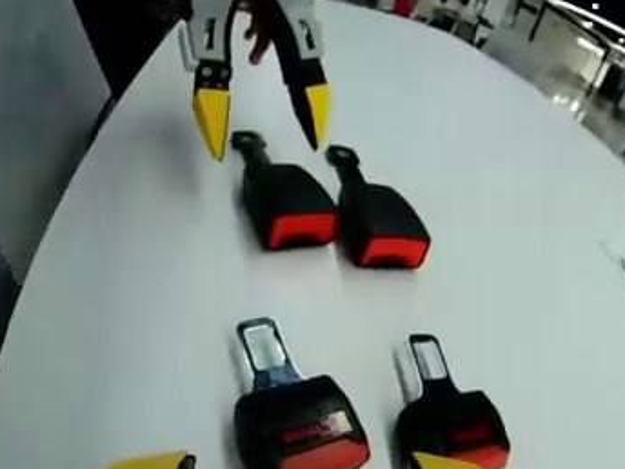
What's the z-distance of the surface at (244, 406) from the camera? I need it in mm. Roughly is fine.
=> 150
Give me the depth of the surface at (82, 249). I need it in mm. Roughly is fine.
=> 219
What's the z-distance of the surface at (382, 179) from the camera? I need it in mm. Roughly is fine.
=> 363
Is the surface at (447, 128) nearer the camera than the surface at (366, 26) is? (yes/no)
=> yes
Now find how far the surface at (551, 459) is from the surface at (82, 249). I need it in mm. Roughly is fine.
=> 334
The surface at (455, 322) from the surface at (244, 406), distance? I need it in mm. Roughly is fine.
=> 162
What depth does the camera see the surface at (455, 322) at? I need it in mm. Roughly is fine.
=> 249
